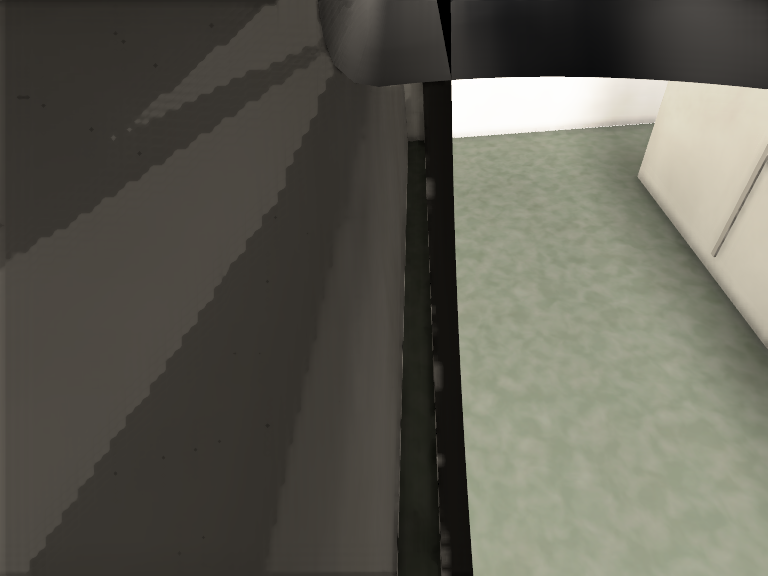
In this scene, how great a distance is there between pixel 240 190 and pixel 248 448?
0.359 ft

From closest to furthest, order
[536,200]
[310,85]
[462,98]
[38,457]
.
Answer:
1. [38,457]
2. [310,85]
3. [536,200]
4. [462,98]

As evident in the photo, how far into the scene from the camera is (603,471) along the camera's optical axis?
0.859m

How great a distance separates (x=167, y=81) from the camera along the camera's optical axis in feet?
0.445

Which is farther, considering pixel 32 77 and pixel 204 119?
pixel 204 119

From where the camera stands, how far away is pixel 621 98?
1.864 m

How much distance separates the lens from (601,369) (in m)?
1.030

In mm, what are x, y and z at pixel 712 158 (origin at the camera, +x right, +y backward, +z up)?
(899, -1193, 355)

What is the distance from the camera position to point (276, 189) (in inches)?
9.07

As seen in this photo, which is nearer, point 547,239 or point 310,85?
point 310,85

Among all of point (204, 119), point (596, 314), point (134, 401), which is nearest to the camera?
point (134, 401)

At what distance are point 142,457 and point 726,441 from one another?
1.104 m

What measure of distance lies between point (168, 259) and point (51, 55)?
0.187 ft

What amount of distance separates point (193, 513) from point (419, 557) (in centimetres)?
77.2

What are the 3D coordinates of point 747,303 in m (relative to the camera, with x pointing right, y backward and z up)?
(0.903, -1.083, -0.038)

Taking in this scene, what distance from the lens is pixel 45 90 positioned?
3.61 inches

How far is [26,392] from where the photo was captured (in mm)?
85

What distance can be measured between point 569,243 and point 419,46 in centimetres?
148.5

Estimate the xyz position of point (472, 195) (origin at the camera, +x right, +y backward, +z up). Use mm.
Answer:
(334, -1643, 349)

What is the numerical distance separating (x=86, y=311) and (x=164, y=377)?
0.035 m

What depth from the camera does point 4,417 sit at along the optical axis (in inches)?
3.16

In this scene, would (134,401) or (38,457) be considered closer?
(38,457)

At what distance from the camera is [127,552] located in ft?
0.362
